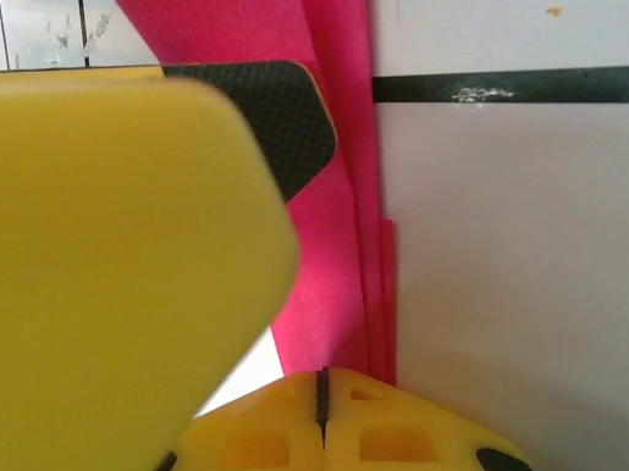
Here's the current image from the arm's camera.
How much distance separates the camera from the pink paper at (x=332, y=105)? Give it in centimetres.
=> 7.8
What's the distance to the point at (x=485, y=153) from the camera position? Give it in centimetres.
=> 6.5
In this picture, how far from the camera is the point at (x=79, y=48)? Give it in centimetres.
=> 15.8
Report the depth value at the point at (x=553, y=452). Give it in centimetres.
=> 6.7
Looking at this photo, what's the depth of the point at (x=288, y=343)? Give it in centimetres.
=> 10.2
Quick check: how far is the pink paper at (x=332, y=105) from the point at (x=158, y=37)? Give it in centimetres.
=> 4.5
